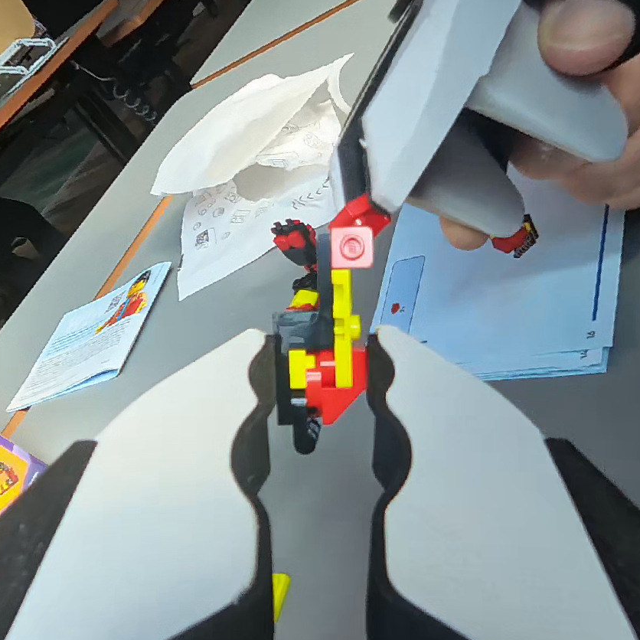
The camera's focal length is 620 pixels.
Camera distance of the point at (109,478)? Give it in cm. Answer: Seen from the camera, the point at (109,478) lies at a depth of 8.5 centimetres.
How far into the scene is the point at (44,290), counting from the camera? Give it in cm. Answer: From the lens, the point at (44,290) is about 62.1 centimetres away.
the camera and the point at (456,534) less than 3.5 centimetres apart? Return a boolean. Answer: false
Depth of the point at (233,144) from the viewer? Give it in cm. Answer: The estimated depth of the point at (233,144) from the camera is 41.8 centimetres.
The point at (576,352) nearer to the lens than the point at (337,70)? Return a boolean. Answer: true
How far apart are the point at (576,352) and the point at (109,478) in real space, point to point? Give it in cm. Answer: As the crow flies, the point at (576,352) to the point at (109,478) is 17.1 centimetres.
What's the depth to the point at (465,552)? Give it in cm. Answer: The camera is separated from the point at (465,552) by 7.3 centimetres.
